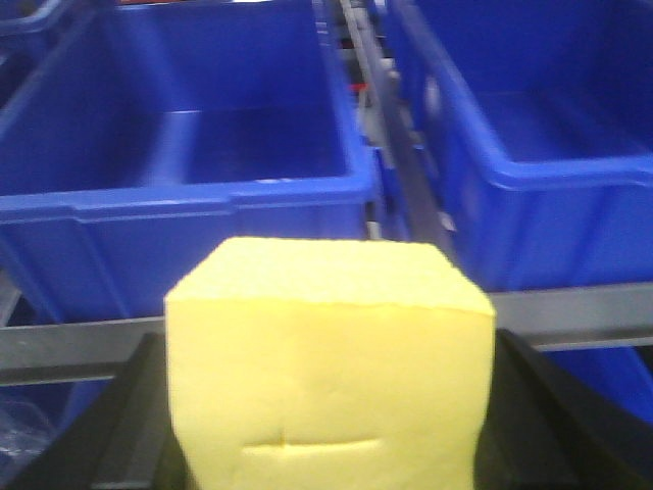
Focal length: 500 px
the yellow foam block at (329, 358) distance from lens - 8.2 centimeters
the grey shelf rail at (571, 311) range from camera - 52.7 centimeters
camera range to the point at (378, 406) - 8.6 centimeters
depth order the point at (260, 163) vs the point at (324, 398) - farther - the point at (260, 163)
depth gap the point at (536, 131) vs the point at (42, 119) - 20.0 centimeters
